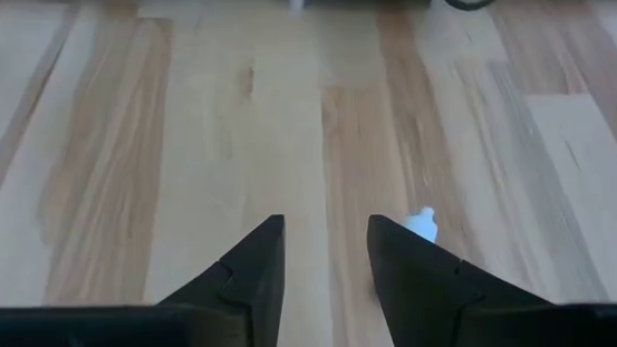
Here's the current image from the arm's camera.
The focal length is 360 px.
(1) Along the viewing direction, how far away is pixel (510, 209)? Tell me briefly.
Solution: Pixel (510, 209) is at a depth of 0.198 m.
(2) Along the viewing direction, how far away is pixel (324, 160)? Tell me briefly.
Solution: Pixel (324, 160) is at a depth of 0.208 m.
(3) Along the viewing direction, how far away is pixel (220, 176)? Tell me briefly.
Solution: Pixel (220, 176) is at a depth of 0.200 m.
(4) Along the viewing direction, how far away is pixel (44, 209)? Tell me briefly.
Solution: Pixel (44, 209) is at a depth of 0.186 m.
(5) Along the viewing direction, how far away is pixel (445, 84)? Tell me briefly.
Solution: Pixel (445, 84) is at a depth of 0.241 m.
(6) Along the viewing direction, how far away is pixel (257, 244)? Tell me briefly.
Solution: Pixel (257, 244) is at a depth of 0.083 m.
